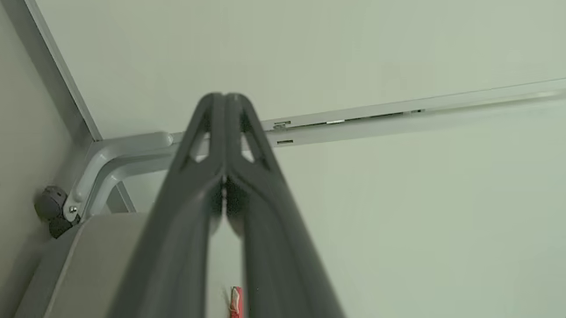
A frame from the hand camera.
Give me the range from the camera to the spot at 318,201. ~42.9in
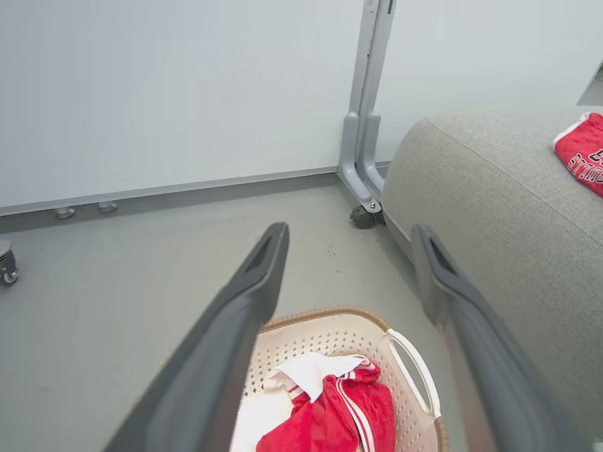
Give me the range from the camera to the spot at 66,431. ~17.7in
